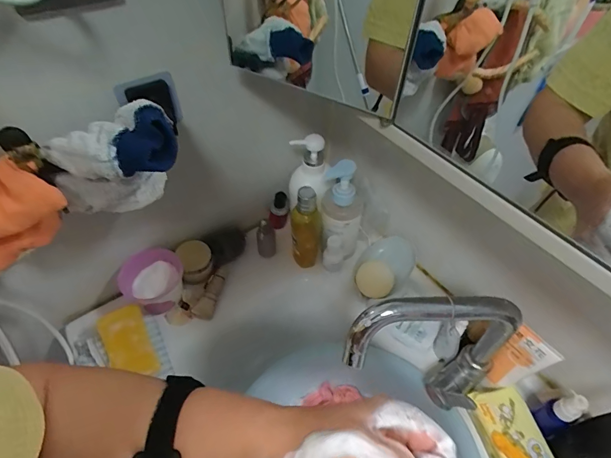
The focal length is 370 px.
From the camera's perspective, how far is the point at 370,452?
8.55 inches

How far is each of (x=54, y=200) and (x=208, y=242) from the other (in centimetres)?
28.3

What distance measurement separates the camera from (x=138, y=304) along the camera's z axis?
20.90 inches

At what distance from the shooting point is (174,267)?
582 millimetres

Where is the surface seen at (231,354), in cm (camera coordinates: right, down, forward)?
(-12.0, 20.4, 60.4)

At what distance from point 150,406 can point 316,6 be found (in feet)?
2.61

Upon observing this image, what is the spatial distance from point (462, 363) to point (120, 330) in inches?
18.15

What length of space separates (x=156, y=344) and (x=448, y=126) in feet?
2.41

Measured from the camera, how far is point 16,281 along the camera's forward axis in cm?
47.2

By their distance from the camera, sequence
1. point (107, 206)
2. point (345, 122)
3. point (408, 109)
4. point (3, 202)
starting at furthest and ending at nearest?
point (408, 109), point (345, 122), point (107, 206), point (3, 202)

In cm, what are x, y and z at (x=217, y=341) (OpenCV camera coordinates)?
(-14.0, 17.9, 59.1)

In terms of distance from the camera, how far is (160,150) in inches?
14.06

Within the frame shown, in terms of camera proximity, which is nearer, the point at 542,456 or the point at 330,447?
the point at 330,447

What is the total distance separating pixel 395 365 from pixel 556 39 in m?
0.73

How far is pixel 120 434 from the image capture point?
0.846 ft

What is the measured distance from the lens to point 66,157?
0.35m

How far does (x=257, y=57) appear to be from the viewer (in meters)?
0.49

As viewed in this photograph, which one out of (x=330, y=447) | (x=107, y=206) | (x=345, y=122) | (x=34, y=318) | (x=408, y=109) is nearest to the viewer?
(x=330, y=447)

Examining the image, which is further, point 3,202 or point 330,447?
point 3,202

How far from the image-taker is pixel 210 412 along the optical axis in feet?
0.87

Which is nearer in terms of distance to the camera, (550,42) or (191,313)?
(191,313)

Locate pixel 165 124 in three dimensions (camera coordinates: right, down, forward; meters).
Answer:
(-0.131, -0.098, 0.348)

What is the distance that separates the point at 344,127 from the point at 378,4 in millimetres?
222
